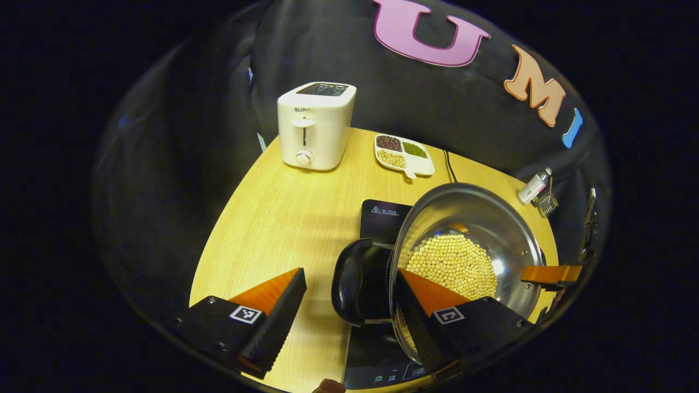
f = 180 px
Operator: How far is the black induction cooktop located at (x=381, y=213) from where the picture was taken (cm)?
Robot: approx. 23.8 centimeters
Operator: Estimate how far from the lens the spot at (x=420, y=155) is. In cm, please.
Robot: approx. 43.0 centimeters
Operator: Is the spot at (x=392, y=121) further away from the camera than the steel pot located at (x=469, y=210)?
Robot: yes
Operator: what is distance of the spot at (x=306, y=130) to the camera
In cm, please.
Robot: approx. 25.7 centimeters
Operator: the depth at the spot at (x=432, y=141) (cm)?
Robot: approx. 47.7 centimeters
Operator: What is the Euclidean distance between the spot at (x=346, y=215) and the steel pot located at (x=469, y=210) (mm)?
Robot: approx. 189 millimeters
